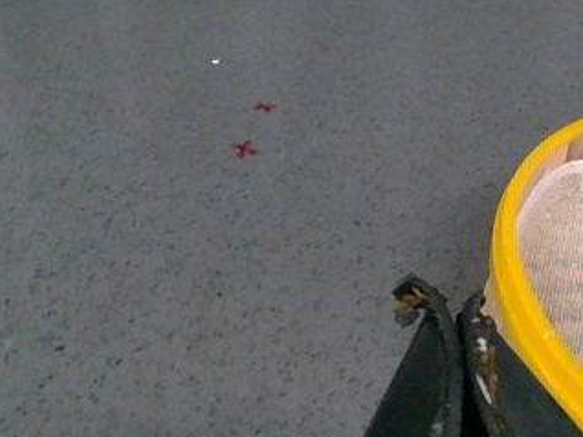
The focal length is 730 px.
range pixel [301, 392] to pixel [164, 237] (m)	0.110
closer: pixel [286, 100] or pixel [147, 10]	pixel [286, 100]
range to pixel [197, 4] (m)	0.573
